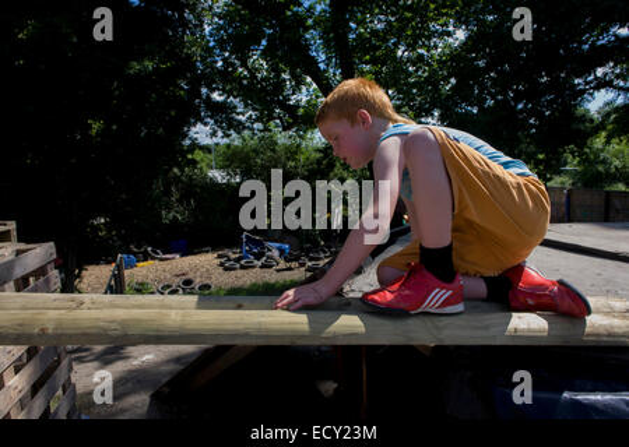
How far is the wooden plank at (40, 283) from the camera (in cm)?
292.0
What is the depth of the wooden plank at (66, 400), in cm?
295.1
